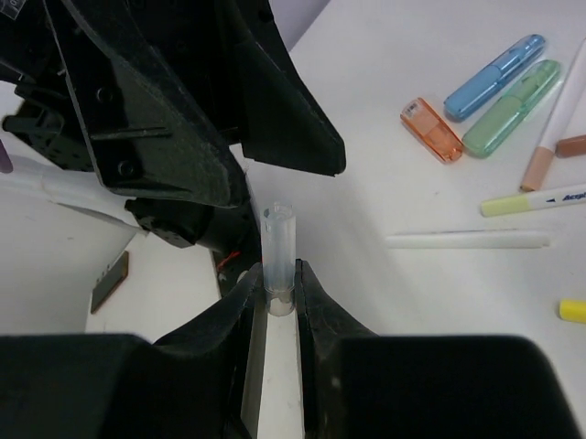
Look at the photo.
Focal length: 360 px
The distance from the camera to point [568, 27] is 27.9 cm.
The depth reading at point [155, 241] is 74.4 cm.
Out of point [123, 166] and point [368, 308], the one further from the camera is point [368, 308].
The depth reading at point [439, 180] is 31.1 cm.
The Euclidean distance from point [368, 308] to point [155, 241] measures 55.6 cm.
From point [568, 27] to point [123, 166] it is 33.7 cm.
